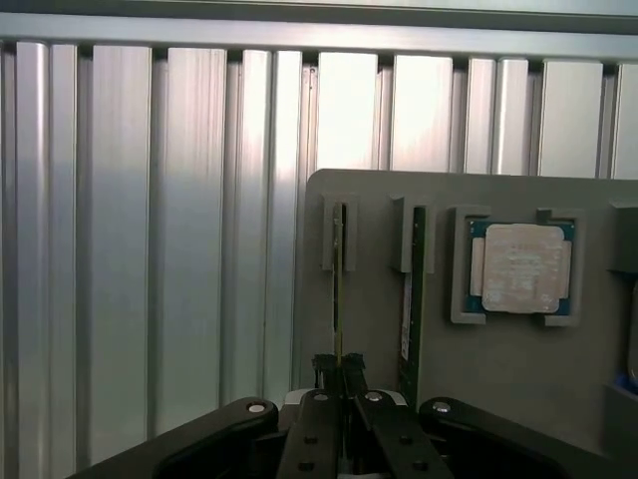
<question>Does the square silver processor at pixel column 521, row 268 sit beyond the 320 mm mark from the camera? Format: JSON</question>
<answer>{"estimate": false}</answer>
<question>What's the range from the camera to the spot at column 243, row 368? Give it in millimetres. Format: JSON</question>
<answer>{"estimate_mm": 214}</answer>
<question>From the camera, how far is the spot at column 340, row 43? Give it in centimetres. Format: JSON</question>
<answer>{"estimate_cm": 20.7}</answer>
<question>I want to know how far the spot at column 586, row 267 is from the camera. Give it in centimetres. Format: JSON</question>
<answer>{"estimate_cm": 20.4}</answer>
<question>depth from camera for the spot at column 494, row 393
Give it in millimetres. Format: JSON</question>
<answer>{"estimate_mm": 206}</answer>
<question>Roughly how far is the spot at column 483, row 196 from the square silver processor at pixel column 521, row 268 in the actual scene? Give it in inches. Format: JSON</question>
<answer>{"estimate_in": 1.6}</answer>
